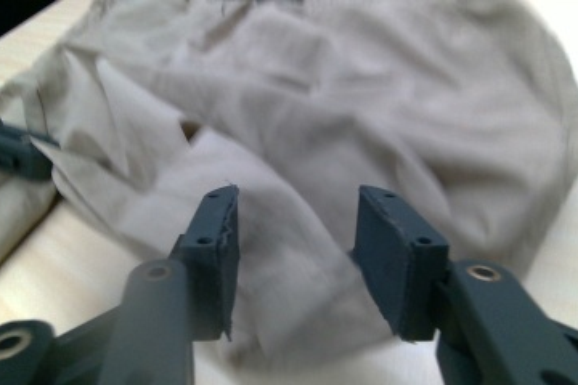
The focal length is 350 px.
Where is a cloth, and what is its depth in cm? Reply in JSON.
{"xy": [407, 97], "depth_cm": 21.5}
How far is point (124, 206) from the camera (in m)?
0.215
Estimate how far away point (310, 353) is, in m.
0.140
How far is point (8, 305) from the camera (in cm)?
20.5
